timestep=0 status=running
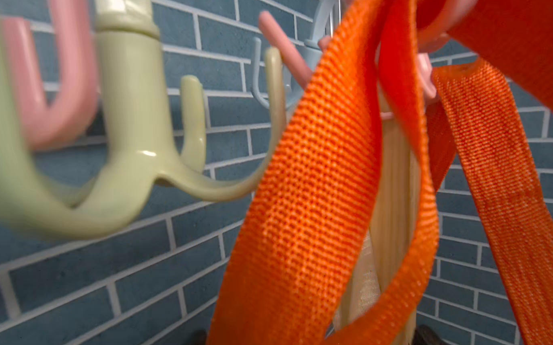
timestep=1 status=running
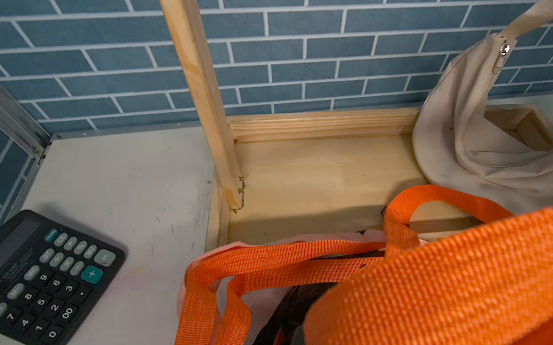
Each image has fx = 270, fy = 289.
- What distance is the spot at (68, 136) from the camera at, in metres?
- 0.549 meters
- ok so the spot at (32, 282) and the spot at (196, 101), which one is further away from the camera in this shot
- the spot at (32, 282)
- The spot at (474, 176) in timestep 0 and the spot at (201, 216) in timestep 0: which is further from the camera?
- the spot at (201, 216) in timestep 0
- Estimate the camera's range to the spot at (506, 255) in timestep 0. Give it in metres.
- 0.114 meters
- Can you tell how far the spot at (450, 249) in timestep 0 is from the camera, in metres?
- 0.460 meters
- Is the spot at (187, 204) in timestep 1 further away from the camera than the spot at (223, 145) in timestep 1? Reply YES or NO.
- YES
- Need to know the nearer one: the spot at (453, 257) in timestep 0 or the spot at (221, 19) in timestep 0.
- the spot at (221, 19) in timestep 0
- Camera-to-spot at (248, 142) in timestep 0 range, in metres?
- 0.403 meters
